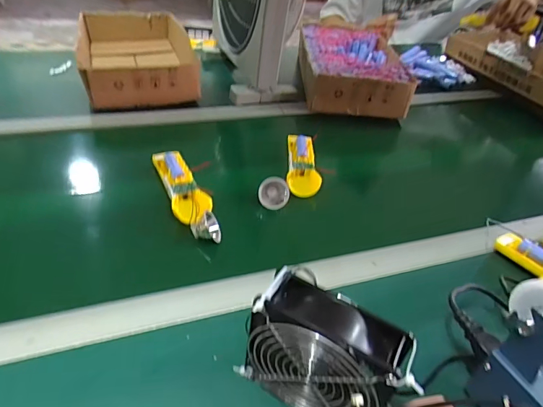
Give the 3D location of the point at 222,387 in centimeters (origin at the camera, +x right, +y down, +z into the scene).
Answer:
(-4.6, 17.3, 37.8)

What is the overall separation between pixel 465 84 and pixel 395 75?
0.293m

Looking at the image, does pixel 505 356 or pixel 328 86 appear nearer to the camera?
pixel 505 356

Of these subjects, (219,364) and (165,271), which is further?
(165,271)

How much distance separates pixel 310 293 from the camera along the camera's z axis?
34.4 cm

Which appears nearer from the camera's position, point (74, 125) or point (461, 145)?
point (74, 125)

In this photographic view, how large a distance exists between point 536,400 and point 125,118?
735 millimetres

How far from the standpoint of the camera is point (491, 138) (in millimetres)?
1182

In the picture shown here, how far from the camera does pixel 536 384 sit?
333 millimetres

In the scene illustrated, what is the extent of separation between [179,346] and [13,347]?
0.510ft

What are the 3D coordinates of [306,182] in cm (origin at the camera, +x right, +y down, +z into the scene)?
(5.4, -3.2, 62.4)

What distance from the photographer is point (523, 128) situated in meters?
1.068

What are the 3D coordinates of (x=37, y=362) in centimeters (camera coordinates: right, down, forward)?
(-21.7, 14.8, 37.5)

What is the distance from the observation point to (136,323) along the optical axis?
1.372 ft

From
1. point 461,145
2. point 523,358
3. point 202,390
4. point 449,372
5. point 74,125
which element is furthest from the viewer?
point 461,145

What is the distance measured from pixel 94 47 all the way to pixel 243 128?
41.6 cm

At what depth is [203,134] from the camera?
3.737 feet

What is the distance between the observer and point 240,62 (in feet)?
3.019

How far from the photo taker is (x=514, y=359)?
340 mm

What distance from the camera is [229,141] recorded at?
1001 millimetres

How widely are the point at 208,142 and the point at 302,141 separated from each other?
1.647 feet

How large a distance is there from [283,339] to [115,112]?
2.010 feet

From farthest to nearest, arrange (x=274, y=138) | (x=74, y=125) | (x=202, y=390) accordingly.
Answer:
(x=274, y=138), (x=74, y=125), (x=202, y=390)
